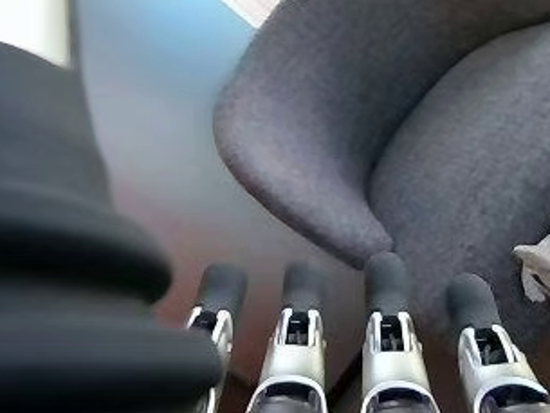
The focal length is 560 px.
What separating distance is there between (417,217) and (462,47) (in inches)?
19.16

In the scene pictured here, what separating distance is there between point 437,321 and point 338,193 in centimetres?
33.6

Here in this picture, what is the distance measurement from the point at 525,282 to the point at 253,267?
0.87 m

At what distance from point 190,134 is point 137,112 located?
0.13 m

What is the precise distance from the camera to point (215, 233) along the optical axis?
1.45 metres

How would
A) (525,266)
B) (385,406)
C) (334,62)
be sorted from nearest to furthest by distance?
(385,406) → (525,266) → (334,62)

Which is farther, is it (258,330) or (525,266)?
(258,330)

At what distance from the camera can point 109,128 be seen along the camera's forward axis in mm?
1357

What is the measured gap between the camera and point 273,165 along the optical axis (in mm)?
988

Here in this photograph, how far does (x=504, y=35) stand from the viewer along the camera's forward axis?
106.4cm

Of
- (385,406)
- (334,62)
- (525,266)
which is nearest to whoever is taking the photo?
(385,406)

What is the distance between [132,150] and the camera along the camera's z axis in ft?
4.51

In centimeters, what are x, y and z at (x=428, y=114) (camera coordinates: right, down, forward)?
(31.4, -18.9, 112.3)

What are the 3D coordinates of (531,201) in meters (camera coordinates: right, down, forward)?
(0.332, -0.007, 0.713)

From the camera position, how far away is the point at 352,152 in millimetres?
1219

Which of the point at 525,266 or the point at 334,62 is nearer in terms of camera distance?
the point at 525,266

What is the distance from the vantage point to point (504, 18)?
103.4 cm

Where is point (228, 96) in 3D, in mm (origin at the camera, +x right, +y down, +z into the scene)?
(-103, -239, 1211)

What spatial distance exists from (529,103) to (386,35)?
1.606 feet

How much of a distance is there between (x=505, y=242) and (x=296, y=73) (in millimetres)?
683

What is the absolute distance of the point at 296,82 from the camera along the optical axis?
1239 mm

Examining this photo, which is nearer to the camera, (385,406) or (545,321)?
(385,406)

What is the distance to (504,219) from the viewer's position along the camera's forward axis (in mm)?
721
